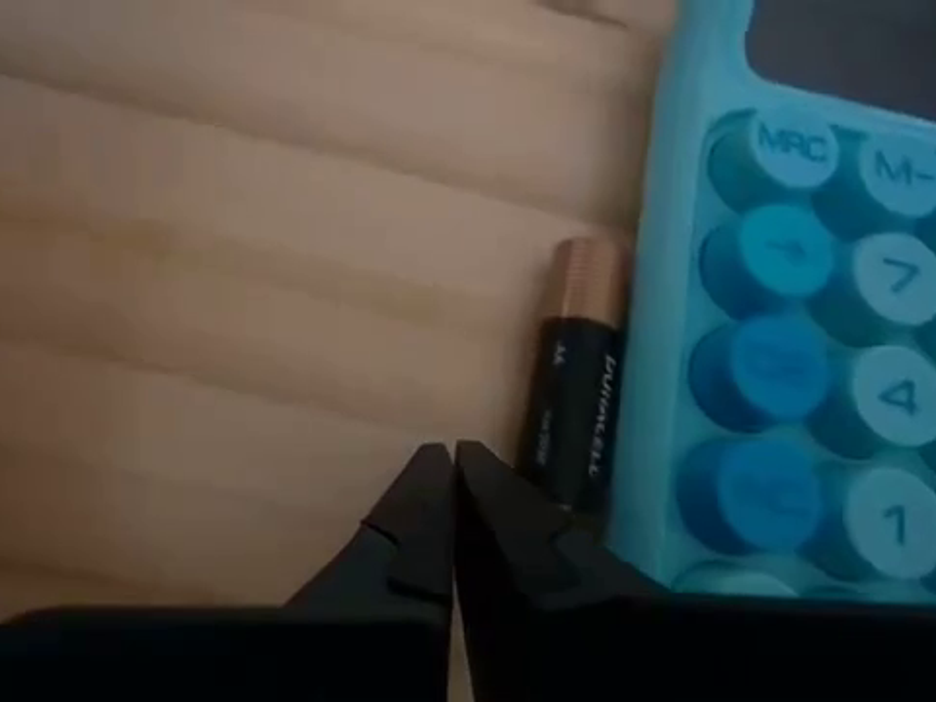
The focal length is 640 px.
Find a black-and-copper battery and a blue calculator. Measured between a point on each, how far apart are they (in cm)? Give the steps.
Black-and-copper battery: pixel (576, 381), depth ≈ 10.9 cm
Blue calculator: pixel (806, 467), depth ≈ 9.1 cm
Difference across the image ≈ 3.0 cm
Depth difference = 10.9 - 9.1 = 1.8 cm
Distance = sqrt(difference across the image^2 + depth difference^2) = sqrt(3.0^2 + 1.8^2) = 3.5 cm
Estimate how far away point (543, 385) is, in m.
0.111
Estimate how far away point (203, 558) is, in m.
0.106
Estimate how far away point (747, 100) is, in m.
0.113
